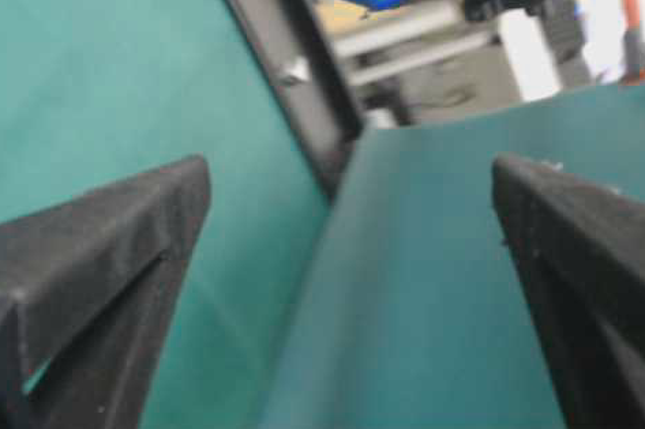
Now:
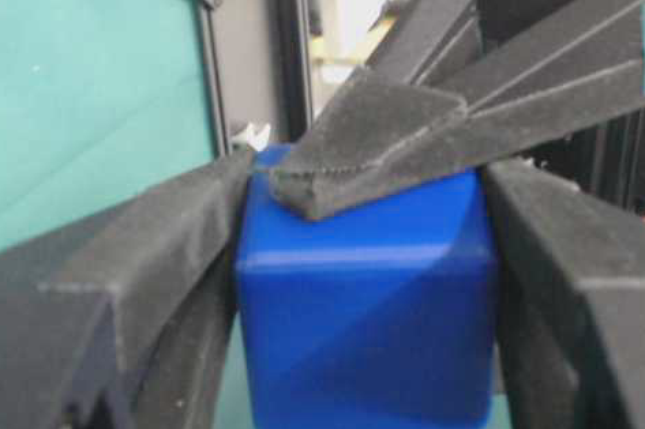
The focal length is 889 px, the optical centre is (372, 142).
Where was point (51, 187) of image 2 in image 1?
[168, 133]
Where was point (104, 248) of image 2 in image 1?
on the gripper
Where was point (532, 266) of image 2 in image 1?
on the gripper
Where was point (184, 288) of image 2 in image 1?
on the gripper
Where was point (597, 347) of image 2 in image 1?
on the gripper
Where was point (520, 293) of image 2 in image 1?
on the gripper
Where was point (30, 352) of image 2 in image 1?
on the gripper
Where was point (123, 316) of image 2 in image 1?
on the gripper
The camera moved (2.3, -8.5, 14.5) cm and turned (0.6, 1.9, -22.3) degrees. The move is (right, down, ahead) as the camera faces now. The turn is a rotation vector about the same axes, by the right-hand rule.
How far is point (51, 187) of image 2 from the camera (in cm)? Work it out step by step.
In image 1: (168, 133)
Lens distortion: small
With the camera's turn undone = (168, 133) rotated by (-0.6, -1.9, 22.3) degrees = (155, 59)
Disparity in y = 59 − 187 = -128 px
Pixels from centre = 59 − 142 = -83 px
Depth = (focal length × move down − pixels from centre × move ahead) / disparity = (889 × (-8.5) − (-83) × 14.5) / (-128) = (-7556.5 − (-1203.5)) / (-128) = -6353 / (-128) = 49.6 cm
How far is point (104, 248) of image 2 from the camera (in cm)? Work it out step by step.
In image 1: it moves with the camera, so can't triangulate
Estimated depth ≈ 10.0 cm
